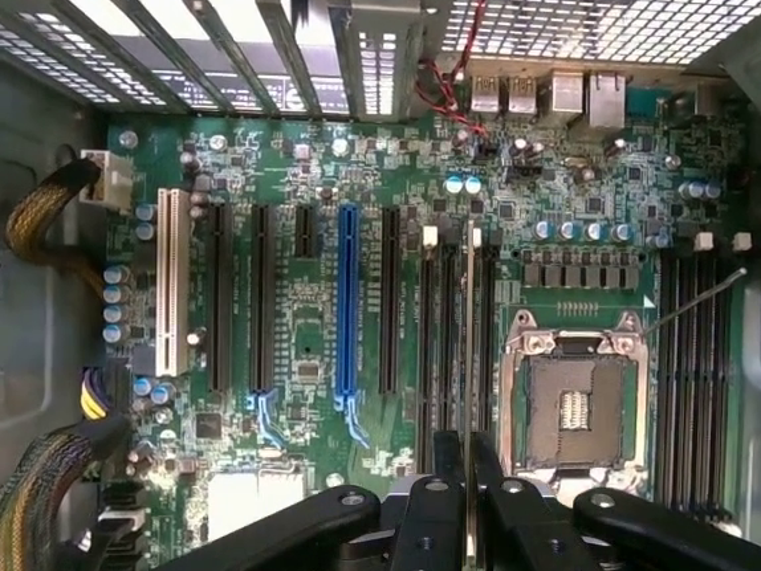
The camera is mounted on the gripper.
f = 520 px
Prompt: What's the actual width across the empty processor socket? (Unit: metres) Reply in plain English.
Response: Around 0.078 metres, I'd say.

